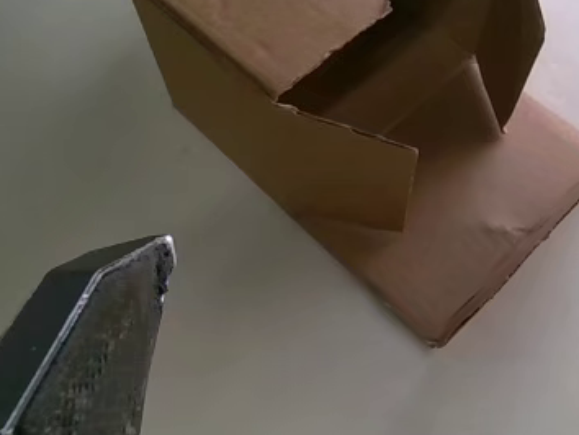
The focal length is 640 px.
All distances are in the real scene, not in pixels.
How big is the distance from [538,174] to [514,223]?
23 mm

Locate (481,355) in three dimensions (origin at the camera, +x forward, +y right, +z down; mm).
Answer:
(201, 62, 45)

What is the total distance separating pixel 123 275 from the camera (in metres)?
0.084

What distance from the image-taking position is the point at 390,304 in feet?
0.687

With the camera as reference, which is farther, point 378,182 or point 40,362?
point 378,182

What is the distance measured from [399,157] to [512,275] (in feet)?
0.243

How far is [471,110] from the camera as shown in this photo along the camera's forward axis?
0.239 meters

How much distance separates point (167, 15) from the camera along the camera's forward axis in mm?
193

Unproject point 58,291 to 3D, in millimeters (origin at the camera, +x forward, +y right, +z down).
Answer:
(76, -27, 9)

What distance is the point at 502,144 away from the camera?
232mm

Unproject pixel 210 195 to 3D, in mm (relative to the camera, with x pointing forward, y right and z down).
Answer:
(232, -28, -7)

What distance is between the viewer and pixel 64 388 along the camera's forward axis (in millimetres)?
67

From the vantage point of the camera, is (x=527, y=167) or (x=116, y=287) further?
(x=527, y=167)

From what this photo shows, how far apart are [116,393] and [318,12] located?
5.22 inches

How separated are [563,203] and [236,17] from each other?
0.132 meters

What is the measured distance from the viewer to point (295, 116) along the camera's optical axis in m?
0.174

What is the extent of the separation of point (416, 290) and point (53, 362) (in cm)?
15.9

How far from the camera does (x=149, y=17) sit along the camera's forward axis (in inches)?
8.09

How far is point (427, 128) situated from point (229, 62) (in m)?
0.090

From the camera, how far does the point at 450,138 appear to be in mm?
234

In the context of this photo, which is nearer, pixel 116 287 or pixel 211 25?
pixel 116 287
